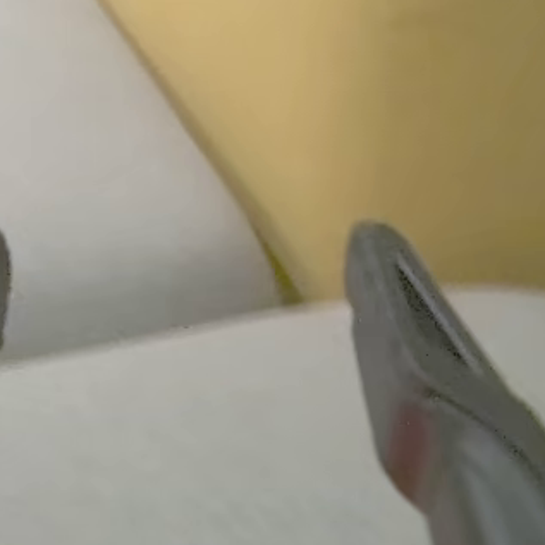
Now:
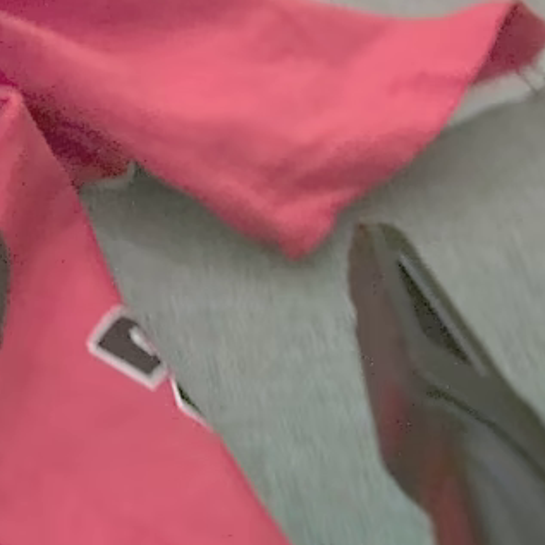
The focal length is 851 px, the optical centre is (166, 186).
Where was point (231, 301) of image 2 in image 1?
out of view
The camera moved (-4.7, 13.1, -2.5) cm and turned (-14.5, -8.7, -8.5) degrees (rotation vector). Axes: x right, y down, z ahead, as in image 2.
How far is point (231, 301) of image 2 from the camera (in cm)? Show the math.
Match in image 1: out of view, so can't triangulate
Estimated depth ≈ 20.6 cm
